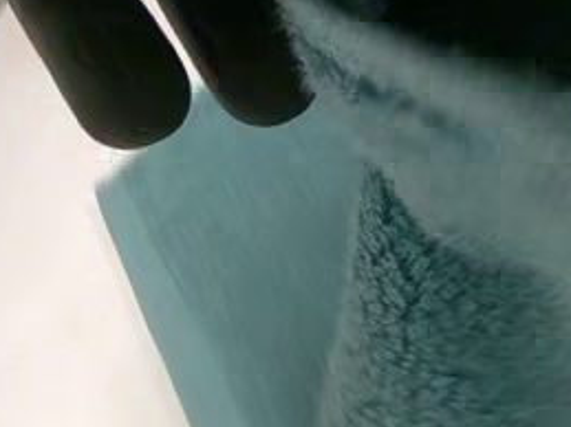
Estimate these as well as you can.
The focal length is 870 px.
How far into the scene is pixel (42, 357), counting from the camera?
36.7 cm
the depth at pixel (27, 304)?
39.9 cm
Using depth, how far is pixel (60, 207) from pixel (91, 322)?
9.4 cm
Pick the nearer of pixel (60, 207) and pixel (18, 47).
pixel (60, 207)
